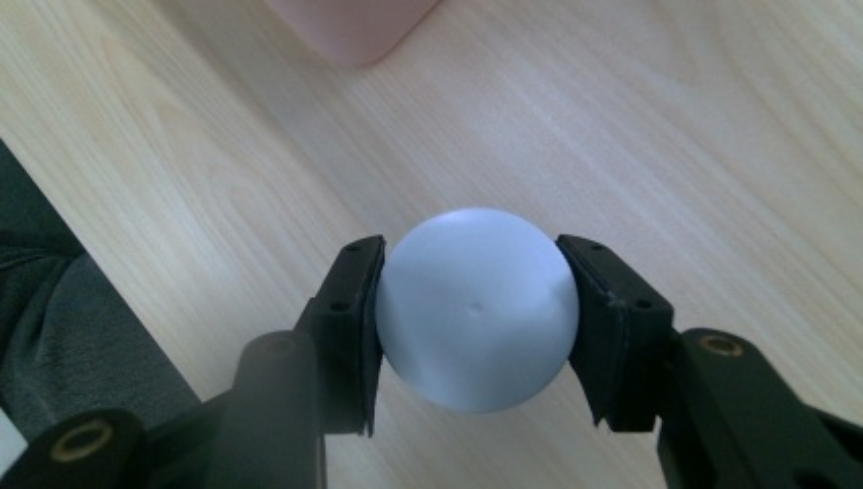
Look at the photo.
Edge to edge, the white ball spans 39 mm.
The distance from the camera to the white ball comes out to 84 mm.
